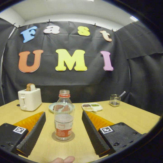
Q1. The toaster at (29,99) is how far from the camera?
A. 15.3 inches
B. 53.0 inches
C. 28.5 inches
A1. A

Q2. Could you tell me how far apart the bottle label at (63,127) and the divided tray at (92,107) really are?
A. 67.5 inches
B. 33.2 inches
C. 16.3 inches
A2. C

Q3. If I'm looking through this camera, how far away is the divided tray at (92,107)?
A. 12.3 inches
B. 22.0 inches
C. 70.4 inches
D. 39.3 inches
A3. B

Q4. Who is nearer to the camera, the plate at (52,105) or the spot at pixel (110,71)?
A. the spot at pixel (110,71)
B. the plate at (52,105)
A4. B

